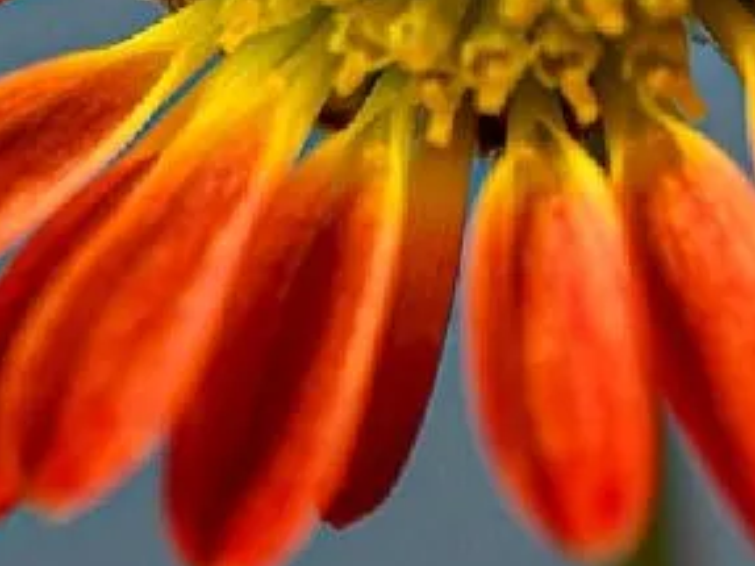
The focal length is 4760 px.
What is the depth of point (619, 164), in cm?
11.7
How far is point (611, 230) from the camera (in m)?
0.11
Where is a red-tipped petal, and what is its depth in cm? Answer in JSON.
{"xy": [319, 356], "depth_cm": 11.2}
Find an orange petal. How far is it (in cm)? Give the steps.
Pixel: (138, 301)
Opposite edges: (27, 490), (285, 75)
Size in pixels = √((285 - 27)² + (490 - 75)²) = 489 px
True size ≈ 1.2 cm
Distance = focal length × true size / size in pixels = 4760 × 1.2 / 489 = 11.7 cm
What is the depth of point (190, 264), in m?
0.12
